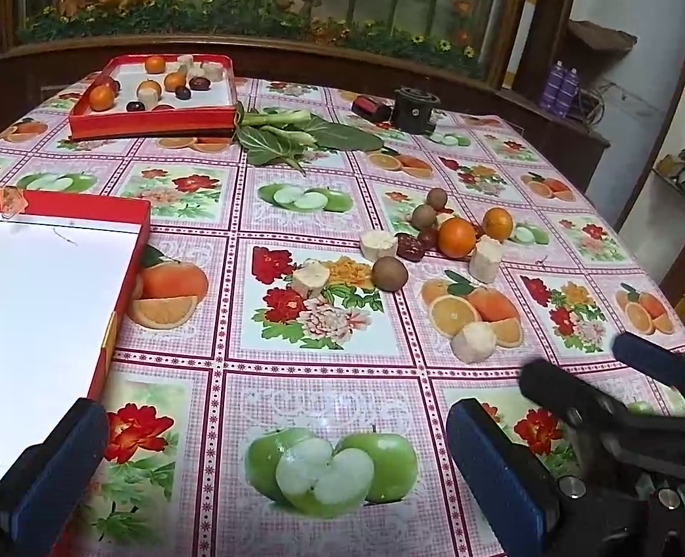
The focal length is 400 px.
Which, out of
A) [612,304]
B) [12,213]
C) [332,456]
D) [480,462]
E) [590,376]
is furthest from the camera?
[612,304]

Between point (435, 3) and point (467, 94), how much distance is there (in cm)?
36.4

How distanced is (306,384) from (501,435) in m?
0.14

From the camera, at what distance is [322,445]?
19.1 cm

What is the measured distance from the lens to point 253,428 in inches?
7.41

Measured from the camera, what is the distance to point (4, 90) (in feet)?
2.96

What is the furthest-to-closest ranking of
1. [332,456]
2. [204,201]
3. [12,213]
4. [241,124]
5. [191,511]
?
[241,124] > [204,201] > [12,213] > [332,456] > [191,511]

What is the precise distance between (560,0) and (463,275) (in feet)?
5.28

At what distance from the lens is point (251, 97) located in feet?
1.84

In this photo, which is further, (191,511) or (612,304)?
(612,304)

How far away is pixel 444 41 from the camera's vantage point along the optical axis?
1288mm

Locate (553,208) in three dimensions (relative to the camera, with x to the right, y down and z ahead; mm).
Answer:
(289, -93, 490)

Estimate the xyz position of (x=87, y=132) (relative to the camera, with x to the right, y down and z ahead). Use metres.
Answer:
(-0.282, -0.170, 0.370)

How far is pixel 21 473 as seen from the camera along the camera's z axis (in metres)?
0.06

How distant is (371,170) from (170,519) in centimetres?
39.0

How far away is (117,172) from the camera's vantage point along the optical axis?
33.8cm

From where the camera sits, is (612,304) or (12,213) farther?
(612,304)

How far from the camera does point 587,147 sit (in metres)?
1.42

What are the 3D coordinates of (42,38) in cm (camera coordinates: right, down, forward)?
(-96.8, -83.4, 90.1)

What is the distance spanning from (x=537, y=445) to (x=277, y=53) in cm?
125.9

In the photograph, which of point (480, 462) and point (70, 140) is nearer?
point (480, 462)

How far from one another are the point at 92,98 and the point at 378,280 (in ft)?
1.44

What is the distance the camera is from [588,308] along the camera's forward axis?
13.55 inches
